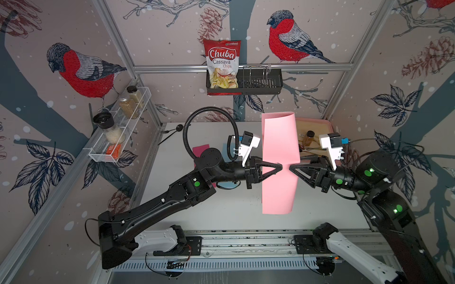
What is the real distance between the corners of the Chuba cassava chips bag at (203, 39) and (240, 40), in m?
0.19
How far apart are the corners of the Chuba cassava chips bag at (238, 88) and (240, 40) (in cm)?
22.6
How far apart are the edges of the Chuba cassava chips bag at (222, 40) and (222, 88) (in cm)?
22.6
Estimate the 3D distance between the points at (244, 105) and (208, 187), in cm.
82.0
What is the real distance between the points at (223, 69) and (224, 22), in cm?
21.3
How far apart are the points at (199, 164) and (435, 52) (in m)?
0.85
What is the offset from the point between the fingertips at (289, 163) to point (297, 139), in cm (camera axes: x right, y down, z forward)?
0.9, -6.9, -3.7
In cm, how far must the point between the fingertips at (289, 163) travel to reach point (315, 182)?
8.2
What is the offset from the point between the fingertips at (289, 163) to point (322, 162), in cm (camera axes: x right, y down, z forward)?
7.8, -1.0, -3.5
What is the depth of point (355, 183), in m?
0.43
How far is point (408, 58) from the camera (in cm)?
65.8
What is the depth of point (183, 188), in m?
0.47
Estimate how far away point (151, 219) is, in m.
0.42
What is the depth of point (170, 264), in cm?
73.0
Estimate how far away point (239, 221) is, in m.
0.81
